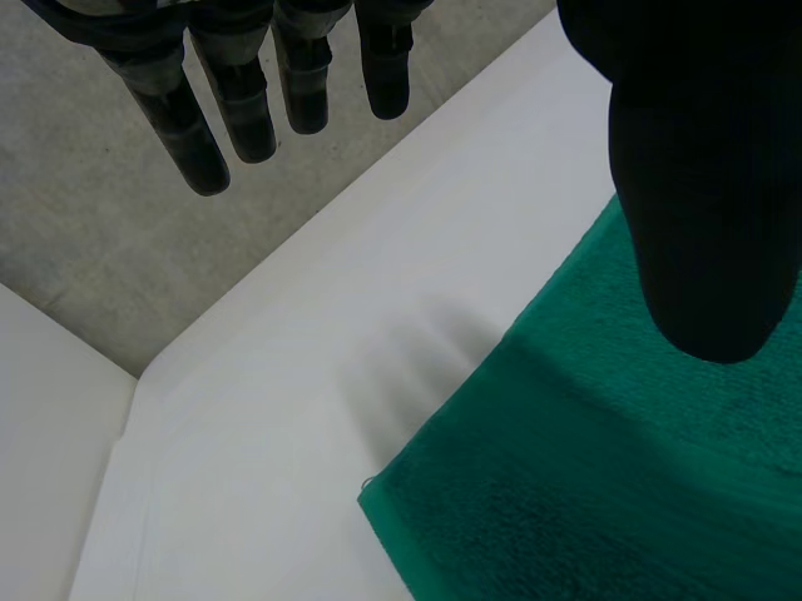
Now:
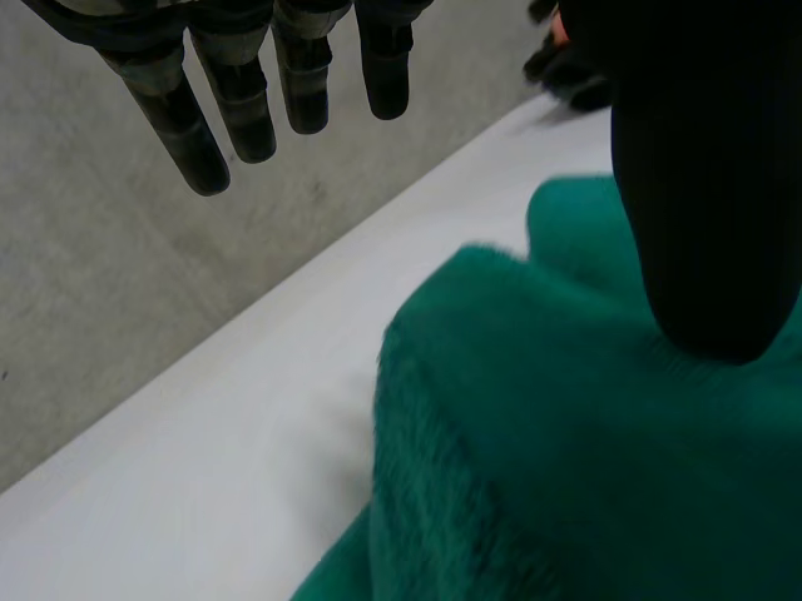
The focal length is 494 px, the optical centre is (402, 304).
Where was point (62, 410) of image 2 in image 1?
[319, 176]
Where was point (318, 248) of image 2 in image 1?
[528, 24]
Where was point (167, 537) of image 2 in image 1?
[505, 217]
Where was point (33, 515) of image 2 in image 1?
[337, 240]
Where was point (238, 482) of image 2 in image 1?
[559, 178]
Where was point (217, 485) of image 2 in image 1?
[535, 184]
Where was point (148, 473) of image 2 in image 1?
[446, 196]
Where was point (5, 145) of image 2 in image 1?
out of view
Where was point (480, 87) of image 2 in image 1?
out of view
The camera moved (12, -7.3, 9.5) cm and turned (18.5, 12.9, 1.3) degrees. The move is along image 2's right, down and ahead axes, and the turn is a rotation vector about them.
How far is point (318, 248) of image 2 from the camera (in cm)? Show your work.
Same point in image 1: (528, 24)
Lens distortion: small
Corrected for the turn = (528, 24) rotated by (-18.5, -12.9, -1.3) degrees = (402, 211)
Disparity in x = 402 - 318 = 84 px
Pixels from centre = 402 - 402 = 0 px
Depth = (focal length × move right - pixels from centre × move ahead) / disparity = (494 × 12 - 0 × 9.5) / 84 = (5928 - 0) / 84 = 5928 / 84 = 70.6 cm
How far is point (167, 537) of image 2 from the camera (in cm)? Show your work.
Same point in image 1: (505, 217)
Lens distortion: small
Corrected for the turn = (505, 217) rotated by (-18.5, -12.9, -1.3) degrees = (391, 378)
Disparity in x = 391 - 167 = 224 px
Pixels from centre = 391 - 402 = -11 px
Depth = (focal length × move right - pixels from centre × move ahead) / disparity = (494 × 12 - (-11) × 9.5) / 224 = (5928 - (-104.5)) / 224 = 6032.5 / 224 = 26.9 cm
